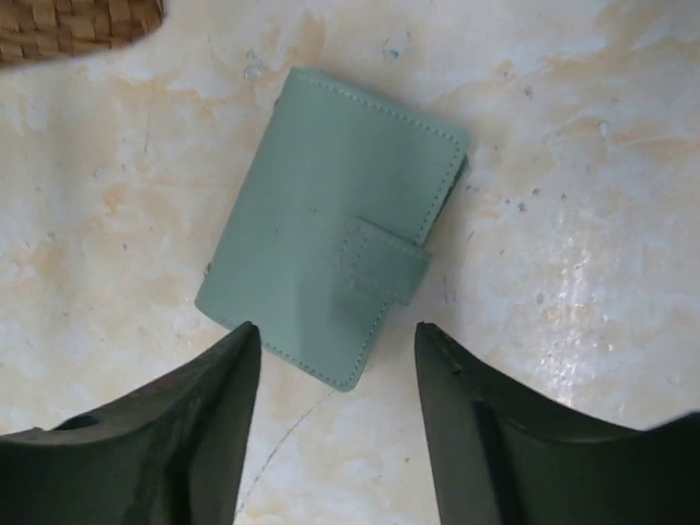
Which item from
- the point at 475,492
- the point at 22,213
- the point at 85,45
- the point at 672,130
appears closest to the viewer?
the point at 475,492

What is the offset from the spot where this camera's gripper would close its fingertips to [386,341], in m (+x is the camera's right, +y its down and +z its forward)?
(0.018, 0.011, 0.048)

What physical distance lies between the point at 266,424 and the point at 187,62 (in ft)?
0.532

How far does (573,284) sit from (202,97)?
170 millimetres

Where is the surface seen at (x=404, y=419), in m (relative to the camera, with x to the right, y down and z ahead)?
(0.023, 0.066, 0.199)

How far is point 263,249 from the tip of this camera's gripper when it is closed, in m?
0.054

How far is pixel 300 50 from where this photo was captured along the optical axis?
0.629 feet

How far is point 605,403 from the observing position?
18.1 cm

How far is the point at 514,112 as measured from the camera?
0.581 feet

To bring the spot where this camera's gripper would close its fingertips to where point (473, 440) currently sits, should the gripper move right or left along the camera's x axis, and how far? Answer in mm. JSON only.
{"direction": "right", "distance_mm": 25}

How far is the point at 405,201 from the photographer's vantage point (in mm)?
167

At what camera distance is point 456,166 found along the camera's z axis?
0.161 m

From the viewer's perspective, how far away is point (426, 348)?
0.422 feet

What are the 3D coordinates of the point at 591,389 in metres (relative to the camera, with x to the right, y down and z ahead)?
(0.094, 0.049, 0.182)

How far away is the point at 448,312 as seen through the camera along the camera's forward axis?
190mm

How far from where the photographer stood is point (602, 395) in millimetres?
181

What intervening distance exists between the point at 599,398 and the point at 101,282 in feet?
0.731

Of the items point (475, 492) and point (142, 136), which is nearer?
point (475, 492)

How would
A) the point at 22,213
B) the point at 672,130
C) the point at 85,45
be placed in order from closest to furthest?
the point at 672,130 → the point at 85,45 → the point at 22,213

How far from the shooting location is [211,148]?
0.204 metres

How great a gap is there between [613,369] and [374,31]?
0.525ft

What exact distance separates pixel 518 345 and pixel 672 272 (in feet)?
0.200

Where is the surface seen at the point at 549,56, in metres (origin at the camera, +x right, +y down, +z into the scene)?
(0.073, -0.076, 0.173)

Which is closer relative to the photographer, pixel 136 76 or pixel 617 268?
pixel 617 268

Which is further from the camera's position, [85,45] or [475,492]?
[85,45]

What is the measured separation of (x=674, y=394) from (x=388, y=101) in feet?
0.501

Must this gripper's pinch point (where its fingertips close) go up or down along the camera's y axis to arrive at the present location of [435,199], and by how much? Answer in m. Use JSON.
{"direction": "up", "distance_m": 0.043}
